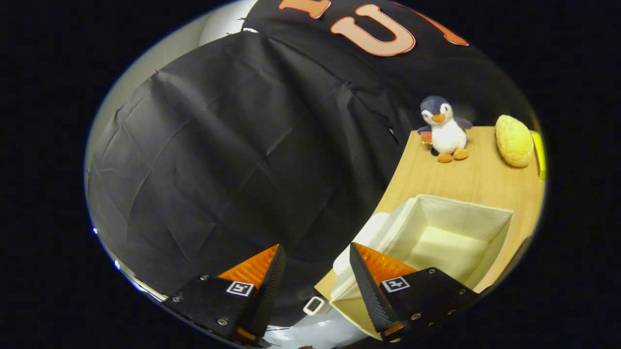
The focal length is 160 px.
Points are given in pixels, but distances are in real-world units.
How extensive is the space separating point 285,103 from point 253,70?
1.002 feet

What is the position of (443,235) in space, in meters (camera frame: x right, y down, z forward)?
(0.287, 0.141, 0.251)

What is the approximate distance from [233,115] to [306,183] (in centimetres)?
50.4

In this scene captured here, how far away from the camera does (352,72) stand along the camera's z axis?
0.623 meters

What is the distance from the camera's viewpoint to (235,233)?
605 millimetres

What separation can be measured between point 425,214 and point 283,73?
90.7cm

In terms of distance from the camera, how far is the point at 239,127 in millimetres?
605

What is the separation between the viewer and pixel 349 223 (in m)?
0.897

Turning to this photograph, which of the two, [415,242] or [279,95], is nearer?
[415,242]

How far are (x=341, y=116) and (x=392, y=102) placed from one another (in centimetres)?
30.2

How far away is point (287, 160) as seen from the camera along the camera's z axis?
2.301ft

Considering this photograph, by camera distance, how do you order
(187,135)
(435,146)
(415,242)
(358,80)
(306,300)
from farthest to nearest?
(306,300) > (358,80) > (187,135) > (435,146) > (415,242)

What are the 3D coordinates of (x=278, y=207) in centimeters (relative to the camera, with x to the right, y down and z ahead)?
(-16.7, 13.6, 69.2)

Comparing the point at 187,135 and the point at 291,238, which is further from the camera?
the point at 291,238

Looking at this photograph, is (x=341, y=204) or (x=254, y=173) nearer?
(x=254, y=173)

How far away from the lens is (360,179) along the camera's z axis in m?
0.909

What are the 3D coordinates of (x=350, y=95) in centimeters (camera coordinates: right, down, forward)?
(18.2, -51.4, 71.2)

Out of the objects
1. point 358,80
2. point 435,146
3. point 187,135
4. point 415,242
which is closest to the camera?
point 415,242

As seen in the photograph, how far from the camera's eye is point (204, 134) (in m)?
0.536

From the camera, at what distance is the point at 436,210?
226mm

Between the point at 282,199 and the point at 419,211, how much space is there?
0.568 metres

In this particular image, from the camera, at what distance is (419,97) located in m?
0.518

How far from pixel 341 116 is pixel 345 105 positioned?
71mm
